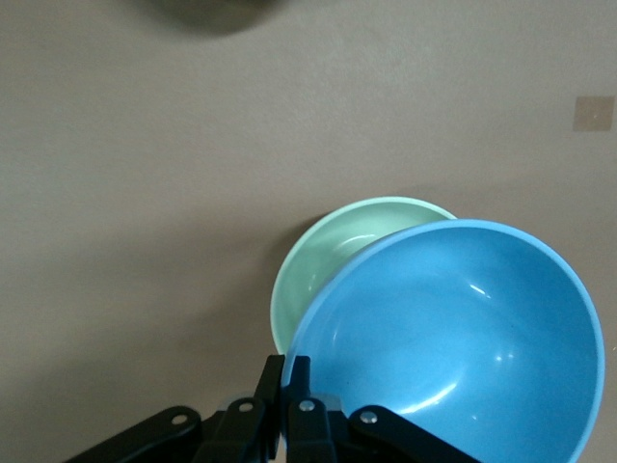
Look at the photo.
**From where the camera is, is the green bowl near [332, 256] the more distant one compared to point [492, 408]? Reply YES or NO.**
YES

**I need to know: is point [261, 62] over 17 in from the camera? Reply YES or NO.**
NO

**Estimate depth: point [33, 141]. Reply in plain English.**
Around 9.1 in.

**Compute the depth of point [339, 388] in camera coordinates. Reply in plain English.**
6.5 in from the camera.

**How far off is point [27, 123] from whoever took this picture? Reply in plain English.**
It's roughly 9.0 in from the lens.

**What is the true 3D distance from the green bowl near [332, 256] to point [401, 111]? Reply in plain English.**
About 4.3 in.

